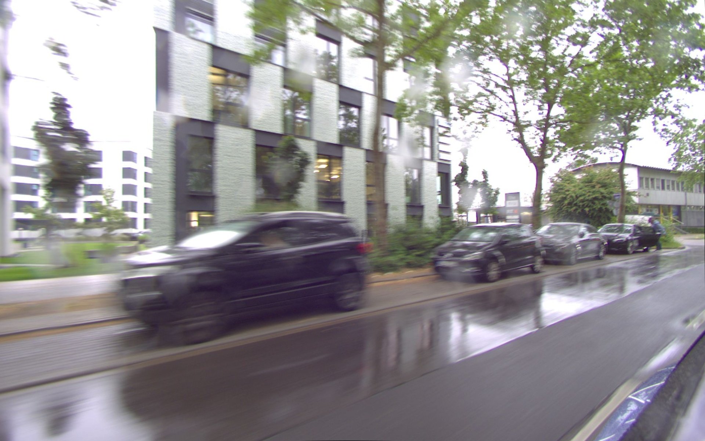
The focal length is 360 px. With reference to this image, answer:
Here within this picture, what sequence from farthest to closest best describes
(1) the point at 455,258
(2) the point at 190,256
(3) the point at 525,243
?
1. (3) the point at 525,243
2. (1) the point at 455,258
3. (2) the point at 190,256

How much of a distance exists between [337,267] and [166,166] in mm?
13767

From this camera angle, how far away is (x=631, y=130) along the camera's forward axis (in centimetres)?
2266

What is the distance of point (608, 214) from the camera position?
4132 cm

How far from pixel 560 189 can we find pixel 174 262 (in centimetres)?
4952

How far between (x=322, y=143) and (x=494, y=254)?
15.3 meters

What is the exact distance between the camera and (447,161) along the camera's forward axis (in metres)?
30.7

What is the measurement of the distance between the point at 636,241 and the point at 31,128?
24130 mm

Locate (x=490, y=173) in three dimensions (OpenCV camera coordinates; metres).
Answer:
(11.08, -3.19, 28.28)

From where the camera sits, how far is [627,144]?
74.1ft

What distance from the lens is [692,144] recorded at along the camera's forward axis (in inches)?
1611

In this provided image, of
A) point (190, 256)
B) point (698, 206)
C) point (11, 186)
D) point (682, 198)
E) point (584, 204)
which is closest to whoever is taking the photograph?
point (190, 256)

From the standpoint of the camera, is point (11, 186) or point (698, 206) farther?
point (698, 206)

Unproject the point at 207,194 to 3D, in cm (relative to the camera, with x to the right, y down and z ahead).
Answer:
(-695, -105, 1801)

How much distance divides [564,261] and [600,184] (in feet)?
110

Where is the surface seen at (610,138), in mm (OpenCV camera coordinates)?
(15475, -4391, 21493)

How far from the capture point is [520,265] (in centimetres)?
976

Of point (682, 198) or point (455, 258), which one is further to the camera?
point (682, 198)

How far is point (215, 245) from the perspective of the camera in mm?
5341

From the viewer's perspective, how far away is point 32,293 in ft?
25.2

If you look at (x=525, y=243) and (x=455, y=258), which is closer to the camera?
(x=455, y=258)

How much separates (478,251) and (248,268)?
6.13 metres

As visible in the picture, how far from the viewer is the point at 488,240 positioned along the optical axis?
954 centimetres
